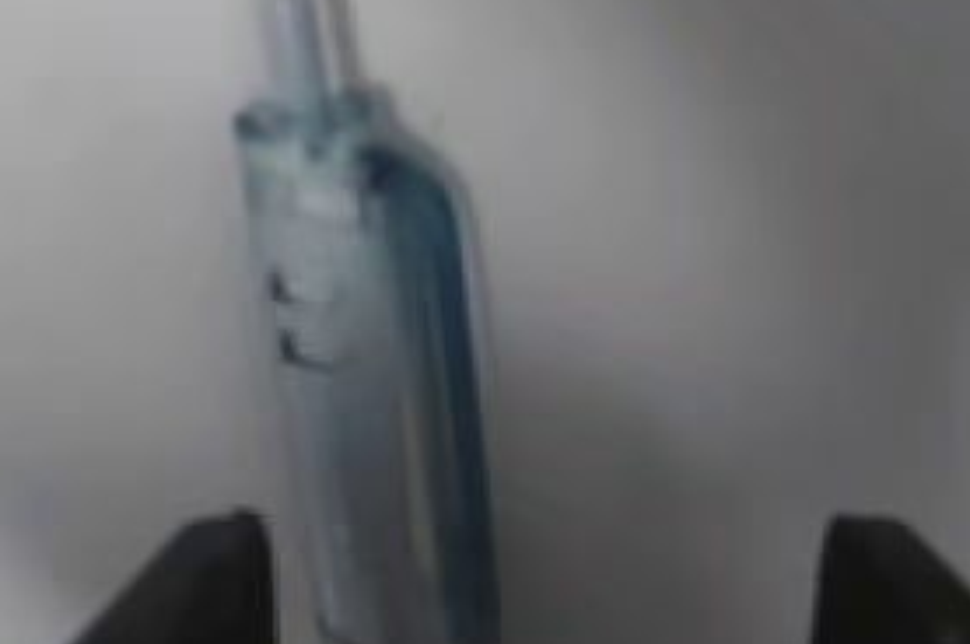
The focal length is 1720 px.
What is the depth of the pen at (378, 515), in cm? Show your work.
True size ≈ 1.5 cm
Edge pixels: (310, 527), (486, 498)
Size in the image = √((486 − 310)² + (527 − 498)²) = 178 px
Depth = focal length × true size / size in the image = 1720 × 1.5 / 178 = 14.5 cm
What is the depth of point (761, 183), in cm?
14.2
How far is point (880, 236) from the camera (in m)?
0.144
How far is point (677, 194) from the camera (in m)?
0.142
